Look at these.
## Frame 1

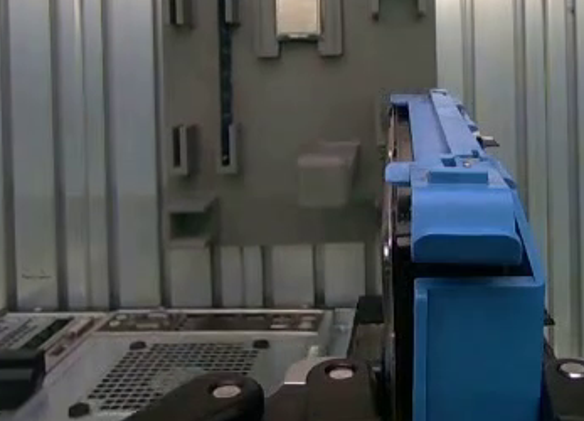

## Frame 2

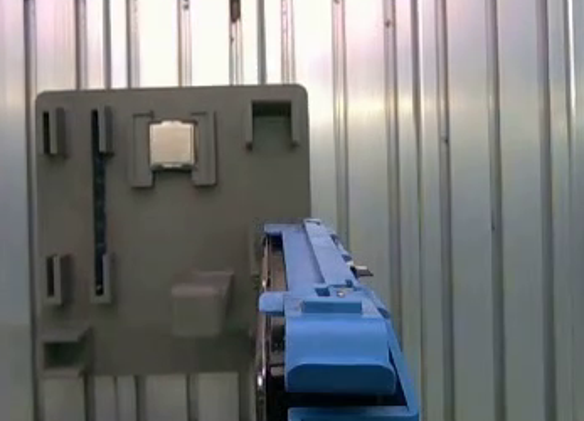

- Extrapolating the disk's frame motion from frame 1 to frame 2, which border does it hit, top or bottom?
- bottom
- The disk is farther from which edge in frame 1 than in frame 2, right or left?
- left
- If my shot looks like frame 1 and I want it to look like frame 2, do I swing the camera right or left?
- right
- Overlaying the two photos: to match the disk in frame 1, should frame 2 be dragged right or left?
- right
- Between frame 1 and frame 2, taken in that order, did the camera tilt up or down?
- up
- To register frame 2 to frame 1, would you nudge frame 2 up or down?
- up
